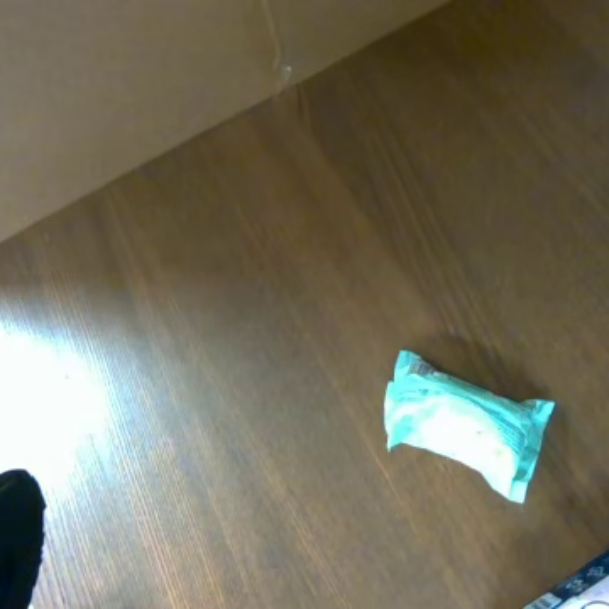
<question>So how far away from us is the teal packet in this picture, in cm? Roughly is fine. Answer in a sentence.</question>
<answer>The camera is 39 cm from the teal packet.</answer>
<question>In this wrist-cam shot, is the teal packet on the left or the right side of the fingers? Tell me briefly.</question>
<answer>The teal packet? right.</answer>
